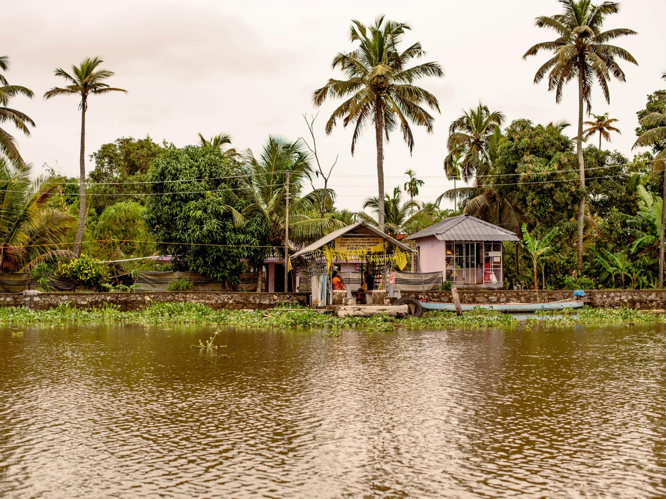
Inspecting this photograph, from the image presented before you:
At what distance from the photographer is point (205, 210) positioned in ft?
91.7

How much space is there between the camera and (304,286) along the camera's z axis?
34180 mm

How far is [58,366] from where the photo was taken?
39.4ft

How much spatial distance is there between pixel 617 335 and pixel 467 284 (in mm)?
12405

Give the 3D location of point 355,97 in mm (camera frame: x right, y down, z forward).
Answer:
(1028, -6857, 28334)

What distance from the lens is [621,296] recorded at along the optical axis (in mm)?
25746

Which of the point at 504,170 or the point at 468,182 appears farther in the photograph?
the point at 468,182

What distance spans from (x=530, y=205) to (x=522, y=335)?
1443cm

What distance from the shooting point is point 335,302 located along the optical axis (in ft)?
76.8

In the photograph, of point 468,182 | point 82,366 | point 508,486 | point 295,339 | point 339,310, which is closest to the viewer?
point 508,486

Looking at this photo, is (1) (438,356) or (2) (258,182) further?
(2) (258,182)

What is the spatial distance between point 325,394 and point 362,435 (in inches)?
86.2

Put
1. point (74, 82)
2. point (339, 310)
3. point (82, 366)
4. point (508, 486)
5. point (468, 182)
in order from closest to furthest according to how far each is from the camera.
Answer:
point (508, 486)
point (82, 366)
point (339, 310)
point (74, 82)
point (468, 182)

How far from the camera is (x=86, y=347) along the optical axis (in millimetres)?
14846

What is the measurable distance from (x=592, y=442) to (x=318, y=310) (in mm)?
16852

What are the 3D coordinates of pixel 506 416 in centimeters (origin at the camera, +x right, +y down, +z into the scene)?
(224, 216, 810)

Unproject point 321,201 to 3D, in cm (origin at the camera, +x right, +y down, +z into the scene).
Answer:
(-60, -243, 3143)

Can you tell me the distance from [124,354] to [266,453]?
792 centimetres

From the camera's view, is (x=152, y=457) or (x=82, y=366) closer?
(x=152, y=457)

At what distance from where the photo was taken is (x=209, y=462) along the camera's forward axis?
631cm

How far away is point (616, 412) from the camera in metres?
8.25

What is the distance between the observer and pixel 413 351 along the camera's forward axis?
14.1 m

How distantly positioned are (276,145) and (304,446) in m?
24.4
